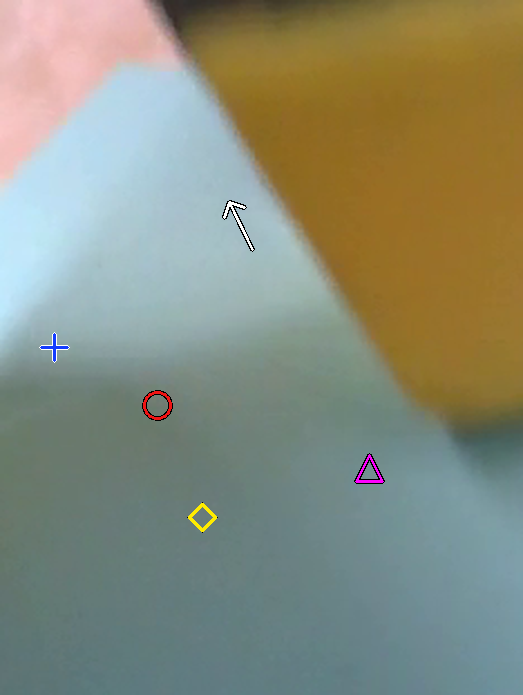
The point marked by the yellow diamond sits 3.2 inches from the camera.
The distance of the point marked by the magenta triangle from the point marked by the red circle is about 0.9 inches.
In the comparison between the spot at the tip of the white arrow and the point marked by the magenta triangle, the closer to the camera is the point marked by the magenta triangle.
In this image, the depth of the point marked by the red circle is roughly 3.6 inches.
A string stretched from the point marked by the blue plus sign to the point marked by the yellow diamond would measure 1.2 inches.
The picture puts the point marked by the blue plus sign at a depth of 4.0 inches.
